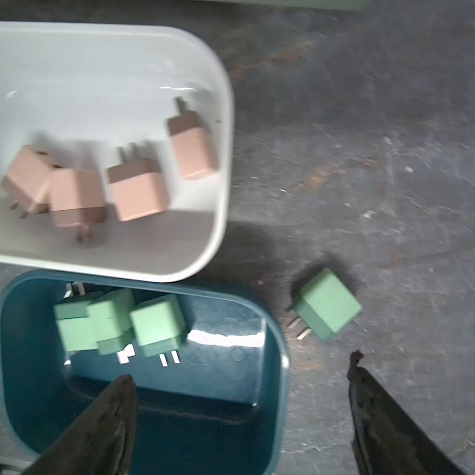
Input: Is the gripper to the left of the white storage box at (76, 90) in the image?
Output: No.
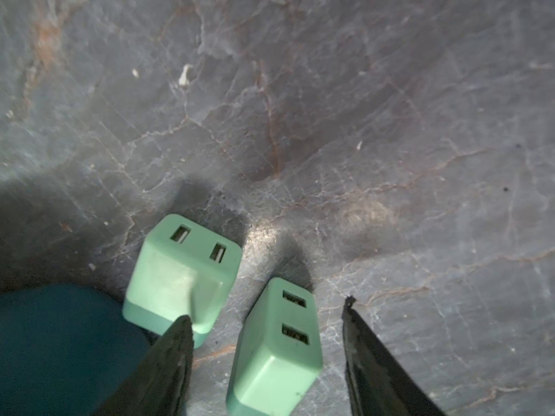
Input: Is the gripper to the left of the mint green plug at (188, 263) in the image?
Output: No.
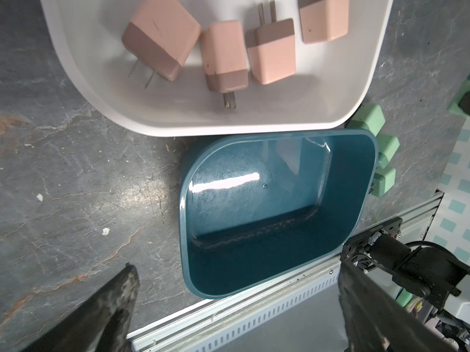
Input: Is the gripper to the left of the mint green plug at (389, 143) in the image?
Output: Yes.
